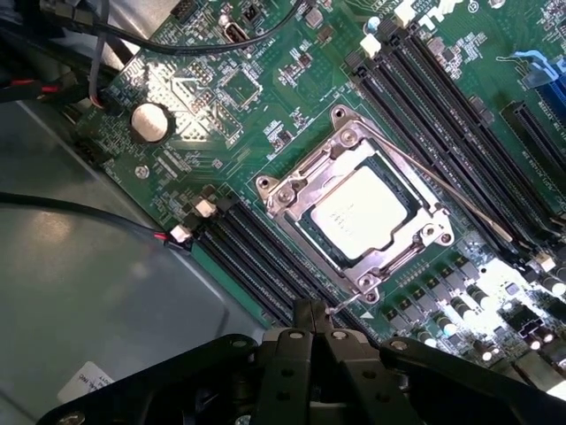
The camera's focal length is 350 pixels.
I want to know how far point (137, 382) is from the camera. Answer in cm. Just the number.
8.3
What is the distance between the camera and the coin battery at (148, 123) (cm)? Just the number.
18.8
Find the distance between point (214, 12) and the camera. Answer in cm. Just the number.
17.7
The coin battery at (148, 123) to point (154, 228), how far (cm)? Just the number.
6.0
Give me the range from the camera to point (196, 86). Answer in cm. Just the number.
18.7
What's the depth of point (179, 180) in this frame (cm)? Just the number.
20.0
What's the depth to point (154, 228) (cm)? Just the number.
20.3
